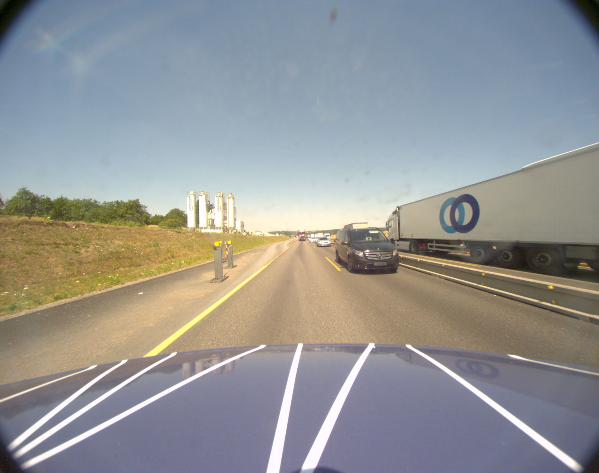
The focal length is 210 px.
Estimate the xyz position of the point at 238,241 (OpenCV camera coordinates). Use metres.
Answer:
(-11.29, 0.53, 38.35)

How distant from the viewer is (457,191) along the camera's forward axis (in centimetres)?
1113

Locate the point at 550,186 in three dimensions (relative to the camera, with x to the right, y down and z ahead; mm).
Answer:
(8226, -1718, 6922)

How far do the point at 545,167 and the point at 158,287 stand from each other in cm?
1409

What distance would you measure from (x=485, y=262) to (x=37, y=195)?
100475mm

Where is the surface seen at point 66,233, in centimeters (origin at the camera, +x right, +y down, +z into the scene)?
(-1327, -29, 1191)

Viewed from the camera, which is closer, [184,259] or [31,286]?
[31,286]

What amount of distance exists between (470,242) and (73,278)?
18642mm

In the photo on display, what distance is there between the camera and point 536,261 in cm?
752

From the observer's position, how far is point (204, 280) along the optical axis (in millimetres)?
8834

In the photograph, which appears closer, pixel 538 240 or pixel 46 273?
pixel 538 240

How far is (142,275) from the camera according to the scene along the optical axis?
466 inches

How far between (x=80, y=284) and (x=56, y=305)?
3211mm

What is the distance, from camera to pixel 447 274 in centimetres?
675

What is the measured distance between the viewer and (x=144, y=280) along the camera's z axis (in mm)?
9877

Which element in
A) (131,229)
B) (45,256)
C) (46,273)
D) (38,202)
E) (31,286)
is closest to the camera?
(31,286)

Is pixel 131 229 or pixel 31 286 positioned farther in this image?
pixel 131 229

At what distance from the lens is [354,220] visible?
34412 mm

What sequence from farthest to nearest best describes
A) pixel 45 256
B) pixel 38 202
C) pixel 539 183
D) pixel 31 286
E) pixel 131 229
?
1. pixel 38 202
2. pixel 131 229
3. pixel 45 256
4. pixel 31 286
5. pixel 539 183

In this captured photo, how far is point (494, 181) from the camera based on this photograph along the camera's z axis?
8917mm

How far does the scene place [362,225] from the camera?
34550 millimetres

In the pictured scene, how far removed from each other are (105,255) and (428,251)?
65.6ft

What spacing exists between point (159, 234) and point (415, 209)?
22070 mm
